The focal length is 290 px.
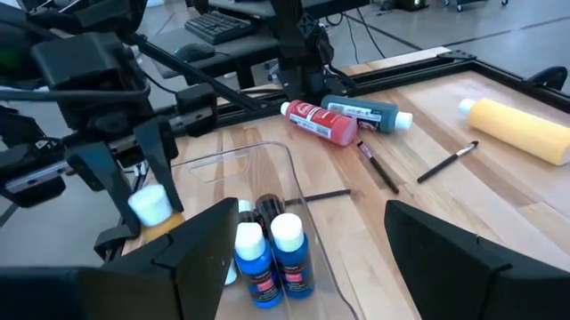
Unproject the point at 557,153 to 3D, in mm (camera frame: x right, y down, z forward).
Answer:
(352, -10, 371)

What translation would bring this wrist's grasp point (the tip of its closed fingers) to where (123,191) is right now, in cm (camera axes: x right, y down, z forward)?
(-13.4, 0.5, 11.0)

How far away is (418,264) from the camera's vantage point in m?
0.085

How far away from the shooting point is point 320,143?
519 mm

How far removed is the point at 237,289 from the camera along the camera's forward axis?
1.045 feet

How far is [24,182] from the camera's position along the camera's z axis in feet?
0.720

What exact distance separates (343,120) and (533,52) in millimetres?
3174

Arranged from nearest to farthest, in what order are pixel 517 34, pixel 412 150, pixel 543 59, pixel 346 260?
1. pixel 346 260
2. pixel 412 150
3. pixel 543 59
4. pixel 517 34

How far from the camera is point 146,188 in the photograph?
22.2 centimetres

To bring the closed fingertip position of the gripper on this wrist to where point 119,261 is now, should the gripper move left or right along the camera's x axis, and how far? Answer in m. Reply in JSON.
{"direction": "left", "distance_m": 0.046}

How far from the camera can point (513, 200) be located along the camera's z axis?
0.356 m

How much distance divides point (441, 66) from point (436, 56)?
0.045 m

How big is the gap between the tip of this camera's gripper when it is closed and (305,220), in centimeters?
28.1

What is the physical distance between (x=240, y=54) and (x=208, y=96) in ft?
2.008

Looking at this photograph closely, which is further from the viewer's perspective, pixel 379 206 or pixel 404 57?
pixel 404 57

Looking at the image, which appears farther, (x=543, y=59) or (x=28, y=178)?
(x=543, y=59)

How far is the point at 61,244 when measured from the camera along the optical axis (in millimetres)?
1601

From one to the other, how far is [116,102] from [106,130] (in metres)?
0.024

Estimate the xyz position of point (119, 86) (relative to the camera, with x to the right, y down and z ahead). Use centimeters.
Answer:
(-12.6, -5.7, 22.0)

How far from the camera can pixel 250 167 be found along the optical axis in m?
0.492

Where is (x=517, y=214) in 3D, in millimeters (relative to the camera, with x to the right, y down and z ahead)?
(275, 63, 339)

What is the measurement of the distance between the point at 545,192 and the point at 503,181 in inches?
1.70

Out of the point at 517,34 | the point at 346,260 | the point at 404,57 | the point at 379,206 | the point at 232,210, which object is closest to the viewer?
the point at 232,210

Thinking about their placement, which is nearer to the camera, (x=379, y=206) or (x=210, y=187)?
(x=379, y=206)

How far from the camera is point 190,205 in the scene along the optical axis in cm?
44.0

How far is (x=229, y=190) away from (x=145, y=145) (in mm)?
231

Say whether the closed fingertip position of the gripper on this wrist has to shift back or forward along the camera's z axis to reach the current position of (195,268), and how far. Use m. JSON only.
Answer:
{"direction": "back", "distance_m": 0.040}
